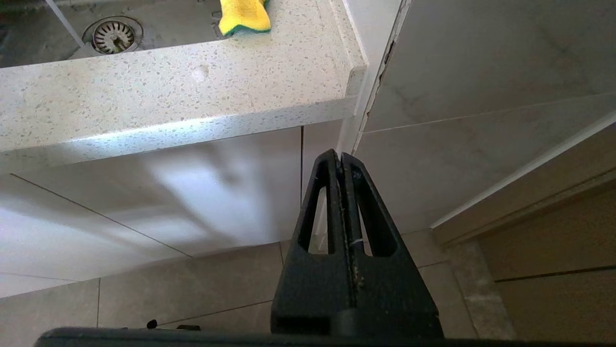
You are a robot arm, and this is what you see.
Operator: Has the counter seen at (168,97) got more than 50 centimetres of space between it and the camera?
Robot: no
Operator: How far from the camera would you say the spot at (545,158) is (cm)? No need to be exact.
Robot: Measured from the camera, the spot at (545,158) is 68 centimetres away.
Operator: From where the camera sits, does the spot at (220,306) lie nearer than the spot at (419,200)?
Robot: no
